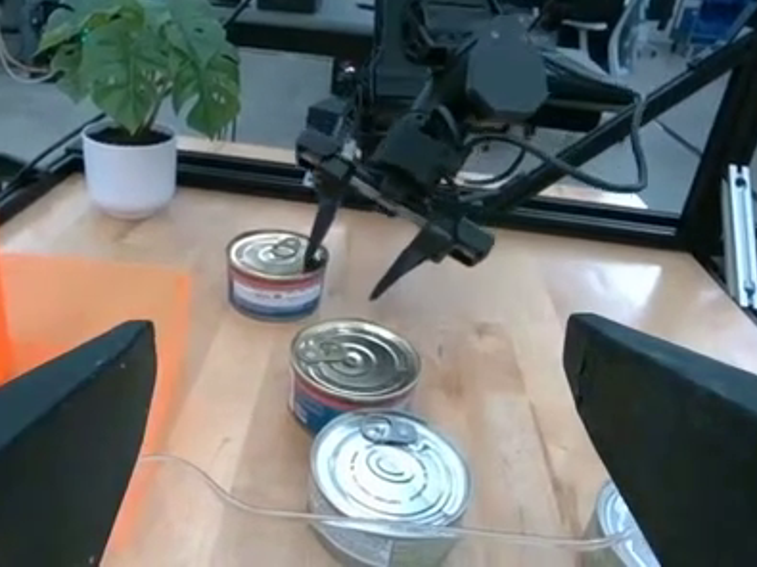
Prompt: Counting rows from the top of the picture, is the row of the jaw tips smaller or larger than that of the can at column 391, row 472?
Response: smaller

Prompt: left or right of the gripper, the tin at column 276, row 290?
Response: left

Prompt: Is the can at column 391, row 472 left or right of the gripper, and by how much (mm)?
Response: 38 mm right

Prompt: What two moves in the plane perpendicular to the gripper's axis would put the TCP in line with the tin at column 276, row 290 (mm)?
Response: 30 mm left / 157 mm down

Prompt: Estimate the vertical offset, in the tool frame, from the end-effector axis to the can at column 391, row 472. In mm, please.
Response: 178 mm down

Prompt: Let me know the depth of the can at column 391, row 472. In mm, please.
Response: ~328 mm

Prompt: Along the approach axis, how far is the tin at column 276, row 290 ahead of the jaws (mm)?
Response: ~346 mm

